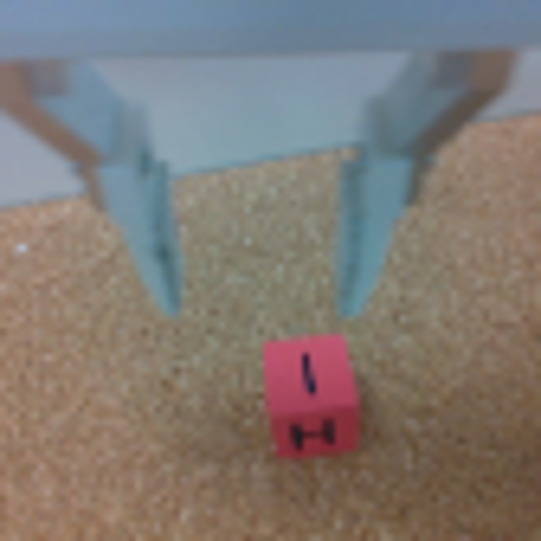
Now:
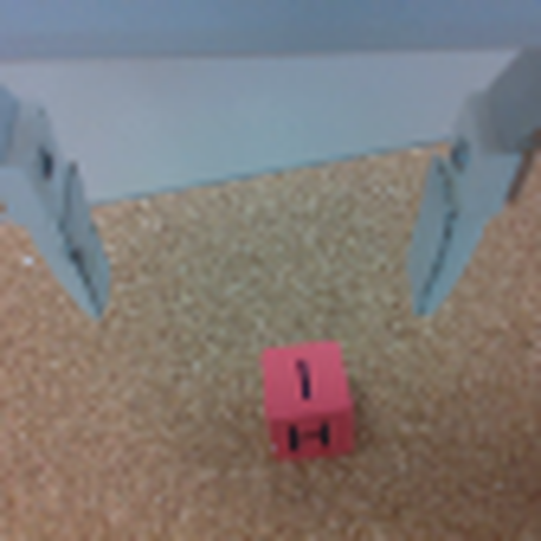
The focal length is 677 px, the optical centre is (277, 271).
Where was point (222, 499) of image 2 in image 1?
[222, 498]
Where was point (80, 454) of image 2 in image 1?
[75, 451]
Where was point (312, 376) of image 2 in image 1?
[317, 371]
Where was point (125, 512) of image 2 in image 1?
[122, 511]
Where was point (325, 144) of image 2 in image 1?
[327, 131]
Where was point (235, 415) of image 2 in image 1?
[235, 410]
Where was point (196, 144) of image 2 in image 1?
[194, 131]
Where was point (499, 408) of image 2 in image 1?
[508, 404]
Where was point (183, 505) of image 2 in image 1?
[183, 505]
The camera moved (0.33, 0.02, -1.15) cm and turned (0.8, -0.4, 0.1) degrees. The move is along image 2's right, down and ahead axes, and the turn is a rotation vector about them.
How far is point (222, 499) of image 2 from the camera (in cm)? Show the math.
Match in image 1: (222, 498)
Lens distortion: small
Corrected for the turn = (222, 498) rotated by (-0.8, 0.4, -0.1) degrees = (227, 509)
Parallax in y = 509 - 499 = 10 px
Pixels from centre = 509 - 271 = 238 px
Depth = (focal length * move down - pixels from centre * move ahead) / parallax = (677 * 0.02 - 238 * (-1.15)) / 10 = (13.54 - (-273.7)) / 10 = 287.24 / 10 = 28.7 cm
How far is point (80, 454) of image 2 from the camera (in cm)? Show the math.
Match in image 1: (75, 451)
Lens distortion: small
Corrected for the turn = (75, 451) rotated by (-0.8, 0.4, -0.1) degrees = (80, 461)
Parallax in y = 461 - 454 = 7 px, too small to triangulate
Depth ≈ 30.3 cm
